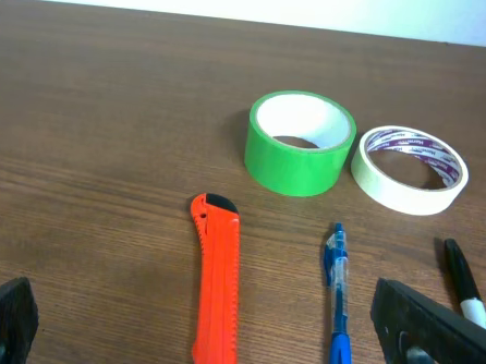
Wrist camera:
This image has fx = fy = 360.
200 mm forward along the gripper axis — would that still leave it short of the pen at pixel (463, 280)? no
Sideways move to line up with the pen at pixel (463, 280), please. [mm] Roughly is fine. right 177 mm
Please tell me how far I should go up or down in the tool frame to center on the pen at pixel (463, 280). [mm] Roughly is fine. down 101 mm
